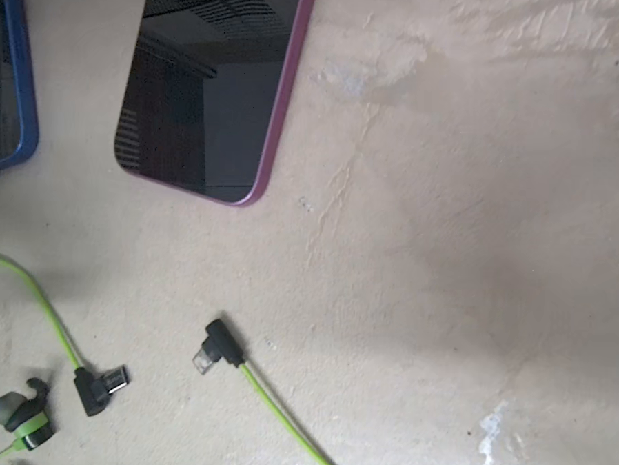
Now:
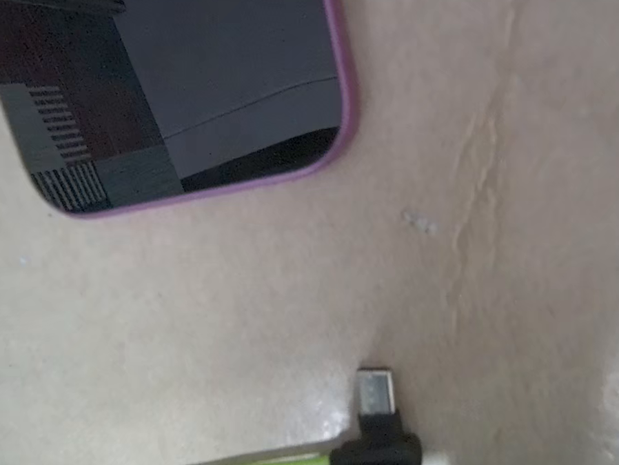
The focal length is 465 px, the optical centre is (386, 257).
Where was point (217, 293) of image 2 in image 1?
[200, 214]
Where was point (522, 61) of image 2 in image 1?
[365, 147]
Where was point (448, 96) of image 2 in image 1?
[333, 153]
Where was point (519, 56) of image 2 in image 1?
[365, 145]
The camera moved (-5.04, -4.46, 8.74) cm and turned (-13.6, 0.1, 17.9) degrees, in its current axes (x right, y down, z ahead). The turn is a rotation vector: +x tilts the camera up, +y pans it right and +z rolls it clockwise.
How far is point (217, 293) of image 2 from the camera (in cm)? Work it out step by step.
Match in image 1: (200, 214)
Lens distortion: small
With the camera's turn undone = (200, 214) rotated by (13.6, -0.1, -17.9) degrees = (170, 163)
Disparity in y = 163 - 293 = -130 px
Pixels from centre = 163 - 257 = -94 px
Depth = (focal length * move down - pixels from centre * move ahead) / disparity = (465 * (-4.46) - (-94) * 8.74) / (-130) = (-2073.9 - (-821.56)) / (-130) = -1252.34 / (-130) = 9.6 cm
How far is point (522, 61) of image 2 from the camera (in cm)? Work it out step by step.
Match in image 1: (365, 147)
Lens distortion: small, but non-square pixels can throw off triangulation
Depth ≈ 8.0 cm
